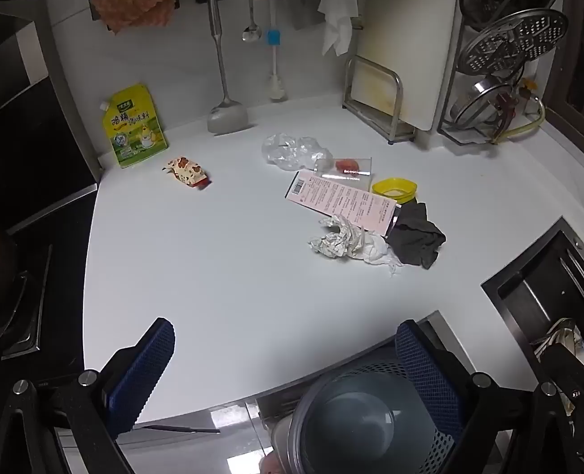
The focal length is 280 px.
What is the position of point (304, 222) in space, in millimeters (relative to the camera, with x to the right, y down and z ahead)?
(19, -22, 425)

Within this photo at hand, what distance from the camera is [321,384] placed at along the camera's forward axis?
0.33 m

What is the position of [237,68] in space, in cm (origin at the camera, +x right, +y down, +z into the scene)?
(-12.3, -39.1, 53.9)

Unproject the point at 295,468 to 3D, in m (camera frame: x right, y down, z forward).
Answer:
(0.007, 0.292, 0.255)

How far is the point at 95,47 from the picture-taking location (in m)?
0.36

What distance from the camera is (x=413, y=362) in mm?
91

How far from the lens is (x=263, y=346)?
0.30 meters

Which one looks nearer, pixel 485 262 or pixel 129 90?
pixel 485 262

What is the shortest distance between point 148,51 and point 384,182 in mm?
555

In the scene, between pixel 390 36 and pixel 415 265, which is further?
pixel 390 36

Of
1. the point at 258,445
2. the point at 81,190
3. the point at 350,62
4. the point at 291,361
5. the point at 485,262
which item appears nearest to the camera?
the point at 291,361

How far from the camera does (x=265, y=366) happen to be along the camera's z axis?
0.941 ft

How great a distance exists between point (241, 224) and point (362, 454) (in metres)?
0.53

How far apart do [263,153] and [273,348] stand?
0.36m

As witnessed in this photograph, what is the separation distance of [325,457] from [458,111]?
0.77 meters

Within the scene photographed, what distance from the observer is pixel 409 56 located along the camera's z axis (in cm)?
43.6

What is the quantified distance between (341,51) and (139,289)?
2.015 ft

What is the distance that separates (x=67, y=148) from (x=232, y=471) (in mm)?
1121

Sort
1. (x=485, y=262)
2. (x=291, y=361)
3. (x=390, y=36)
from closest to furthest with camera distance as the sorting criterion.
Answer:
(x=291, y=361) < (x=485, y=262) < (x=390, y=36)

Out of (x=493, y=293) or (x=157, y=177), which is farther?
(x=157, y=177)

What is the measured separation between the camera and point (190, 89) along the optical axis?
0.54 m

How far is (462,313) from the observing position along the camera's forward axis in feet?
1.04

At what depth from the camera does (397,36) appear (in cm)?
43.8
